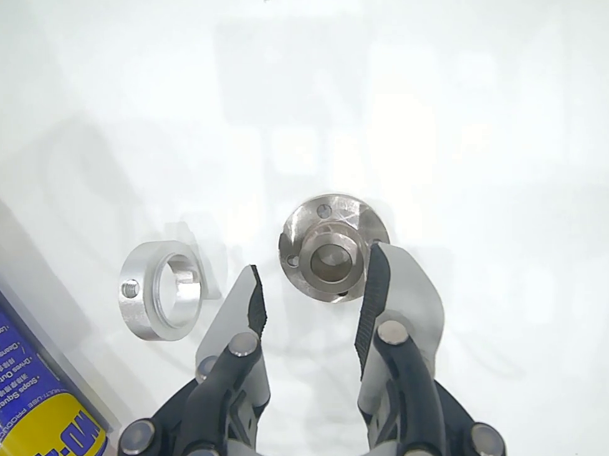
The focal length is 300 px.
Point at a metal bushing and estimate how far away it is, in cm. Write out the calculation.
Location: (142, 309)
Edge pixels: (161, 241), (161, 339)
Span in the image = 339 - 241 = 98 px
True span ≈ 4.6 cm
Depth = focal length × true span / span in the image = 300 × 4.6 / 98 = 14.1 cm
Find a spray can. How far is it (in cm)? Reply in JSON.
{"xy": [45, 418], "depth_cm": 17.5}
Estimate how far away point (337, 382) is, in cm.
18.8
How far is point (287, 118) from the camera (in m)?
0.136
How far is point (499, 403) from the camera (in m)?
0.184
